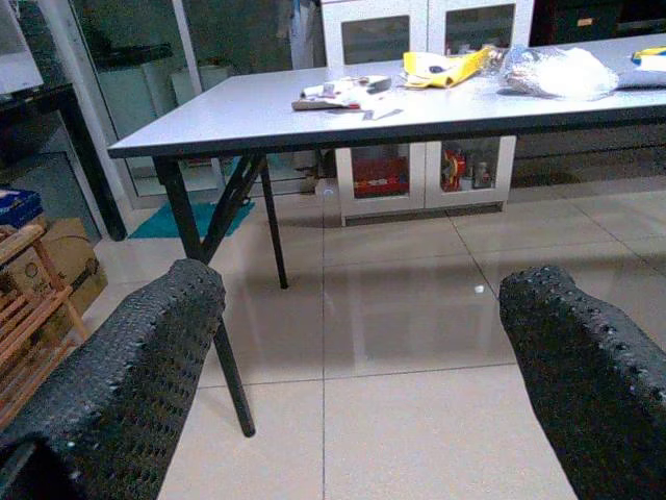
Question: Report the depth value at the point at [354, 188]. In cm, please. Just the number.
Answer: 171

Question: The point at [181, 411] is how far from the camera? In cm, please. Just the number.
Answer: 8

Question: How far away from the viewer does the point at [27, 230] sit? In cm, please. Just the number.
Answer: 101

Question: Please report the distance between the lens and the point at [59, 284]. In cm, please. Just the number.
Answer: 108

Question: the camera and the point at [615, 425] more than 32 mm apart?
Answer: Yes

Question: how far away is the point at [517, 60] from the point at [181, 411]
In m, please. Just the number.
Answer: 0.73

